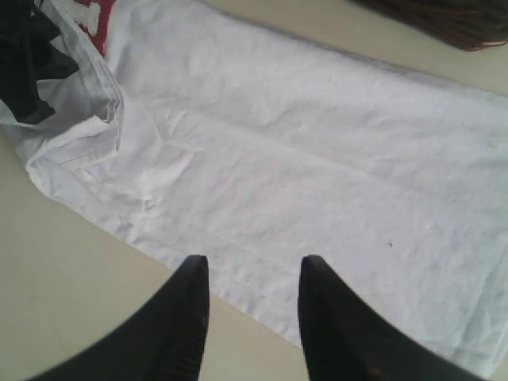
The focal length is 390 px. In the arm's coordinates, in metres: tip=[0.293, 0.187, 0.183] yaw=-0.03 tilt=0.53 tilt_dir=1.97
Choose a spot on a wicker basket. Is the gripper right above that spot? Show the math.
Wicker basket: at (471, 25)
Spot straight below the gripper: (308, 245)
Offset right in the image ≈ 0.124 m
Offset up in the image ≈ 0.172 m
Image right, in the arm's axes = (cos(yaw), sin(yaw)) = (cos(-0.03), sin(-0.03)) = (1.000, -0.030)
Image up, in the arm's axes = (-sin(yaw), cos(yaw)) = (0.030, 1.000)
Move = offset right × image right + offset up × image up = 0.124 × (1.000, -0.030) + 0.172 × (0.030, 1.000) = (0.129, 0.168) m
Target = tip + move = (0.293, 0.187) + (0.129, 0.168) = (0.422, 0.355) m
Length of the move = √(0.129² + 0.168²) = 0.212 m
Lined up (within 0.02 m)? 0.212 ≥ 0.02, so no
